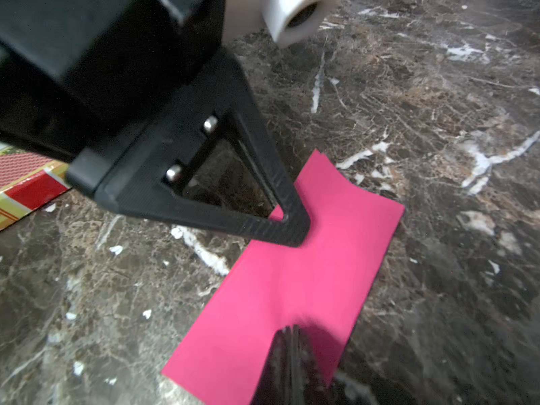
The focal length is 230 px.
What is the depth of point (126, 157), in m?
0.072
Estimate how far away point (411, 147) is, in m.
0.148
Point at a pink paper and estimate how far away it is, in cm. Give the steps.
Position in the image: (305, 286)
Opposite edges: (238, 259), (349, 335)
Span in the image = sqrt((349 - 238)^2 + (335 - 259)^2) = 135 px
Actual span ≈ 6.2 cm
Depth = focal length * actual span / span in the image = 230 * 6.2 / 135 = 10.6 cm
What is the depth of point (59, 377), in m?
0.103
